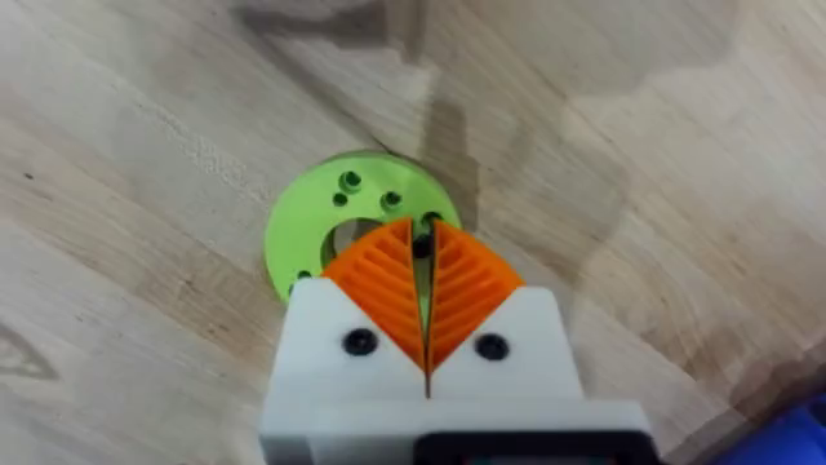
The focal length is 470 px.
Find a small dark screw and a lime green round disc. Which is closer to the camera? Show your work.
Small dark screw: at (492, 348), depth ≈ 14.0 cm
Lime green round disc: at (365, 185), depth ≈ 19.9 cm
Comparison: 14.0 < 19.9
Closer: small dark screw
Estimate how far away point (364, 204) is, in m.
0.201
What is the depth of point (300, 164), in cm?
21.6
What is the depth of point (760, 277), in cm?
23.4
